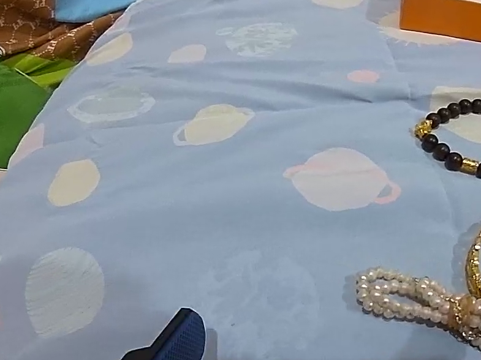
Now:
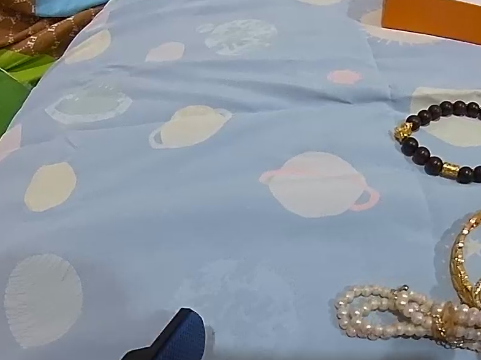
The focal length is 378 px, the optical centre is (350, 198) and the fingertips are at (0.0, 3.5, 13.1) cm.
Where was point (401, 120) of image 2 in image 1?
[421, 118]
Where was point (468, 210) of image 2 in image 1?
out of view
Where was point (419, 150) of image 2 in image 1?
[439, 147]
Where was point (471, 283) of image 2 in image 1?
out of view
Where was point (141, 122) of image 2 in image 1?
[164, 121]
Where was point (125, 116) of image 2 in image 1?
[148, 115]
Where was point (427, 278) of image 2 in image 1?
[446, 271]
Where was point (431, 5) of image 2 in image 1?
[448, 7]
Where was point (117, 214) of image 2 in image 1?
[141, 209]
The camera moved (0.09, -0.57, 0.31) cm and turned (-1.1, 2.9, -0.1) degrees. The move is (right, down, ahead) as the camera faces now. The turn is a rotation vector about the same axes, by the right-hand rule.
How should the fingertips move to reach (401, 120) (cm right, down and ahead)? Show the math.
Match in image 1: (421, 118)
Lens distortion: small
Corrected for the turn = (421, 118) rotated by (1.1, -2.9, 0.1) degrees = (402, 111)
Disparity in y = 111 - 120 = -9 px, too small to triangulate
Depth by eye: about 19.4 cm
Right of the camera = (x - centre x) * depth / focal length = (401 - 350) * 19.4 / 378 = 2.6 cm
Down from the camera = (y - centre y) * depth / focal length = (120 - 198) * 19.4 / 378 = -4.0 cm
From the fingertips = (right, down, depth) - fingertips = (2.6, -4.0, 19.4) - (0.0, 3.5, 13.1) = (2.6, -7.5, 6.3) cm
Between the fingers? no
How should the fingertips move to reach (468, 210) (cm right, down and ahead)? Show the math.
Match in image 1: out of view, so can't triangulate
Depth by eye: about 16.4 cm
Right of the camera: about 5.3 cm
Down from the camera: about 0.5 cm
From the fingertips = (right, down, depth) - fingertips = (5.3, 0.5, 16.4) - (0.0, 3.5, 13.1) = (5.3, -3.0, 3.3) cm
Between the fingers? no
